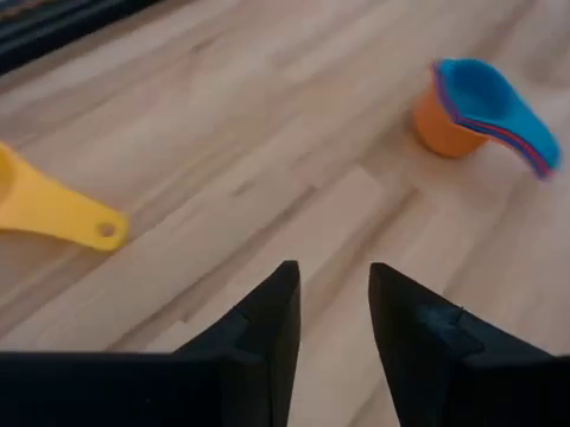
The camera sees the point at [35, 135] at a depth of 314 mm.
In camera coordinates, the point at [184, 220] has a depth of 309 mm.
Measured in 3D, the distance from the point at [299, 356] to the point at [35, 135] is 270 mm.
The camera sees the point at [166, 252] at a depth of 297 mm.
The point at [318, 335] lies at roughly 293 mm from the camera.
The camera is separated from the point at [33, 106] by 323 mm.
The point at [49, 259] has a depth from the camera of 280 mm.
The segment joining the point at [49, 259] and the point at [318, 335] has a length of 203 mm.
